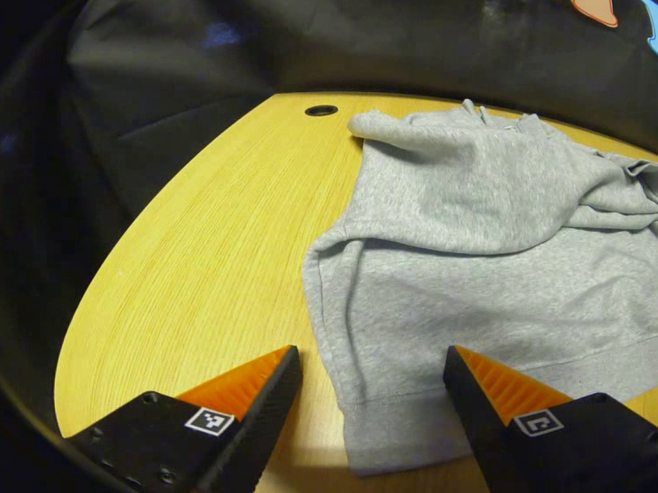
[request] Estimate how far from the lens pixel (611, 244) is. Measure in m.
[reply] 0.158
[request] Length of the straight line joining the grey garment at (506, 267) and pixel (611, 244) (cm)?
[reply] 13.1
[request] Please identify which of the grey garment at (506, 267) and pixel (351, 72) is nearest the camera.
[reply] grey garment at (506, 267)
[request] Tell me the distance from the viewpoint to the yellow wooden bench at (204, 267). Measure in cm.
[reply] 20.9
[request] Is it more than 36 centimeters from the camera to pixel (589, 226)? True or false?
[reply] false
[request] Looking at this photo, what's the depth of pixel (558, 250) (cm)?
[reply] 16.5
